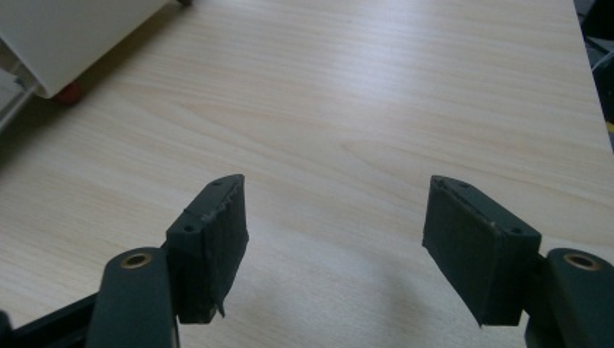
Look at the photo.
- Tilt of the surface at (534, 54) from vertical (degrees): 90
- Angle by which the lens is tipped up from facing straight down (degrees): 35
